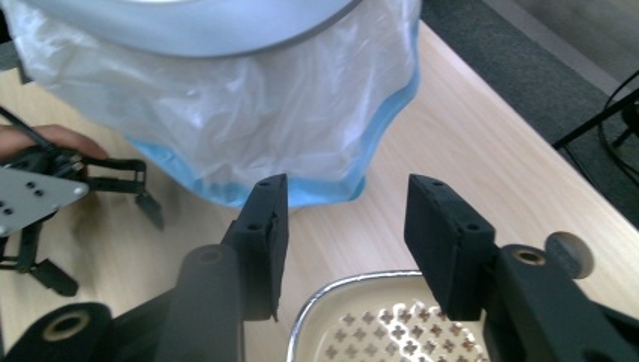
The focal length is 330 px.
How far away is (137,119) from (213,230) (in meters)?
0.180

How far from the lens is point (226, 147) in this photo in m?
0.182

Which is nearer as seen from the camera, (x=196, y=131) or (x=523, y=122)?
(x=196, y=131)

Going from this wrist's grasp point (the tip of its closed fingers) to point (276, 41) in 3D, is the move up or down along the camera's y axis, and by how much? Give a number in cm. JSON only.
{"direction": "up", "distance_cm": 6.1}

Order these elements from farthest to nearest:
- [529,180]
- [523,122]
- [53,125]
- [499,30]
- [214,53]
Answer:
1. [499,30]
2. [523,122]
3. [529,180]
4. [53,125]
5. [214,53]

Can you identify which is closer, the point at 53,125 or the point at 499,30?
the point at 53,125

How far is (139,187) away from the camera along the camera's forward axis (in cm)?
31.4

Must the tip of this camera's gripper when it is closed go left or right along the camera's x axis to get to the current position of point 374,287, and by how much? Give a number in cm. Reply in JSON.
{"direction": "right", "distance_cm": 2.7}

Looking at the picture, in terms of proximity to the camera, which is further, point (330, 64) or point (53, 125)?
point (53, 125)

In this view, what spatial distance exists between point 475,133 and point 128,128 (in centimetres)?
37.3

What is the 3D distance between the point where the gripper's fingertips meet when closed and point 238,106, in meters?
0.070

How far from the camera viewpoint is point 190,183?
8.88 inches

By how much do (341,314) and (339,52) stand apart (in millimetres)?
160

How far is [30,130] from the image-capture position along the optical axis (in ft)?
0.823

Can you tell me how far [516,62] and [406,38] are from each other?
1.411 m

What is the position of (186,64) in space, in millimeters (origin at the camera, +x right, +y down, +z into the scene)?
(-56, -49, 138)

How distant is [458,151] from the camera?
393mm

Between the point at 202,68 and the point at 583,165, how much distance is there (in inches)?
54.42

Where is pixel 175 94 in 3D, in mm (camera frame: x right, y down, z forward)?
(-69, -41, 157)

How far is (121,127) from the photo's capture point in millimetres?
193

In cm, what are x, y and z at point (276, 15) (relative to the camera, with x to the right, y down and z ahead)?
(-1.7, -6.6, 13.1)

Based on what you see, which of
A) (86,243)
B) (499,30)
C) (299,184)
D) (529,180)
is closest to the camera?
(299,184)

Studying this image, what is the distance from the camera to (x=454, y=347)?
0.210 m

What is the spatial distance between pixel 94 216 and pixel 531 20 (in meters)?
1.768

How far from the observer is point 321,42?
141mm

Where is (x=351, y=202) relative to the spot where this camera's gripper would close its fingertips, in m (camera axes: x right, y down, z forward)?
(0.028, 0.018, 0.250)

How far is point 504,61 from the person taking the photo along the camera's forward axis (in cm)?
132.4
